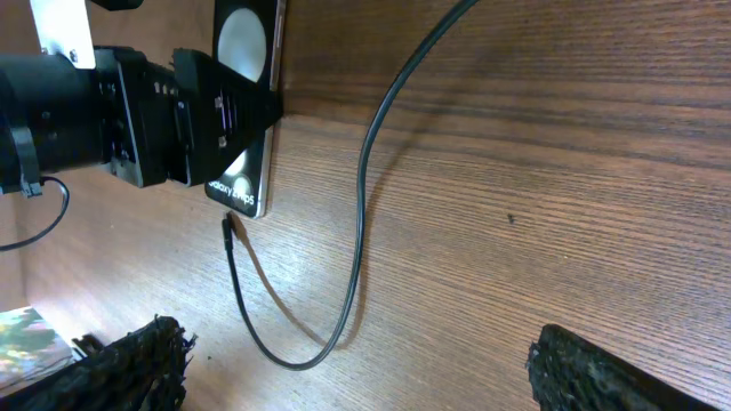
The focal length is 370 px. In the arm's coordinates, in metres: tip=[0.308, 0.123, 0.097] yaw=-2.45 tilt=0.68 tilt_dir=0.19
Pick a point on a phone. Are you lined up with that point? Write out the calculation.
Phone: at (247, 18)
Going straight down, the gripper lands at: (488, 255)
Gap right in the image ≈ -0.171 m
Gap up in the image ≈ 0.143 m
Image right, in the arm's axes = (cos(yaw), sin(yaw)) = (cos(-2.45), sin(-2.45)) = (-0.770, -0.638)
Image up, in the arm's axes = (-sin(yaw), cos(yaw)) = (0.638, -0.770)
Move = gap right × image right + gap up × image up = -0.171 × (-0.770, -0.638) + 0.143 × (0.638, -0.770) = (0.223, -0.001) m
Goal = tip + move = (0.308, 0.123) + (0.223, -0.001) = (0.531, 0.122) m
Distance to move = √(0.223² + (-0.001)²) = 0.223 m
Lined up (within 0.02 m)? 0.223 ≥ 0.02, so no
